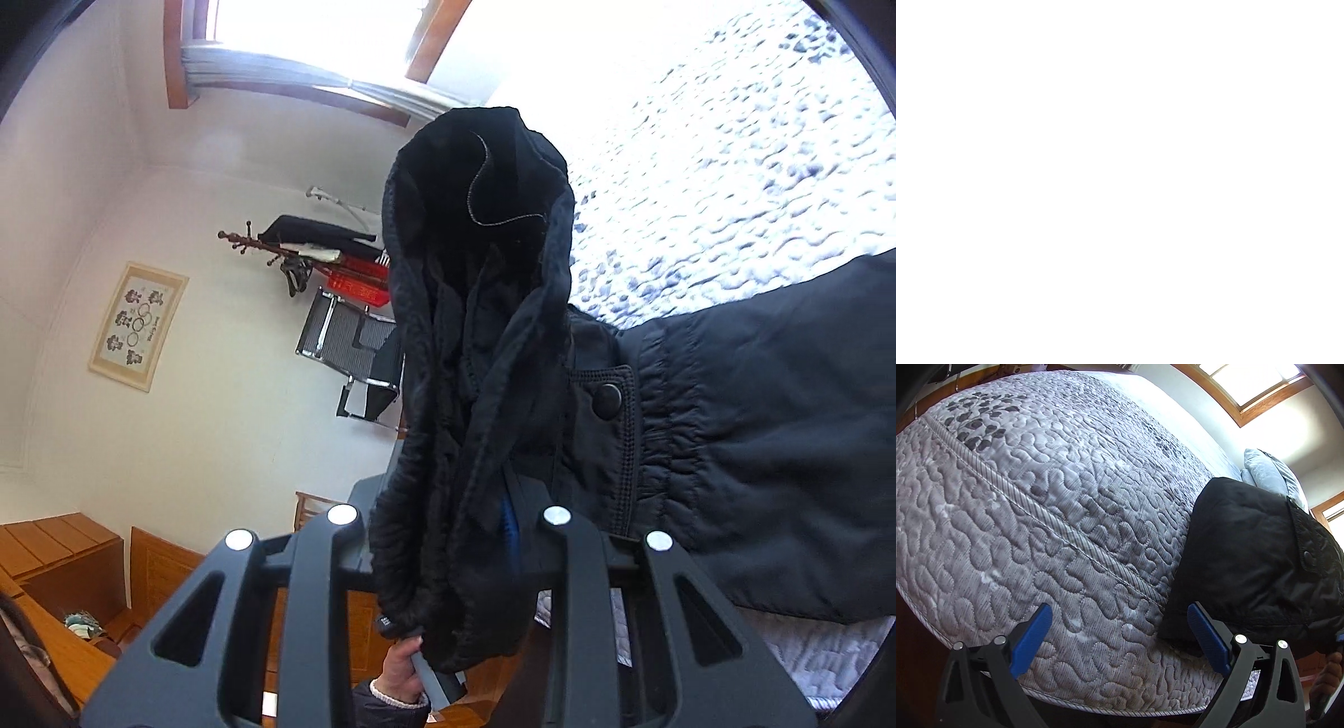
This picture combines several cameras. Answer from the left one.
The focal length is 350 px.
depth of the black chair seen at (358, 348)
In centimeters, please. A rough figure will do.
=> 191 cm
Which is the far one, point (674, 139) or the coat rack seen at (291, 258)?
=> The coat rack seen at (291, 258)
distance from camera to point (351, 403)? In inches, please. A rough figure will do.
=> 77 in
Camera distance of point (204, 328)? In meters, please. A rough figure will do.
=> 1.96 m
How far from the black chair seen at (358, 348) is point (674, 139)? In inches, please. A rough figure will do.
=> 71 in
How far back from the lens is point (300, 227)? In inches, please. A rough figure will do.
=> 73 in
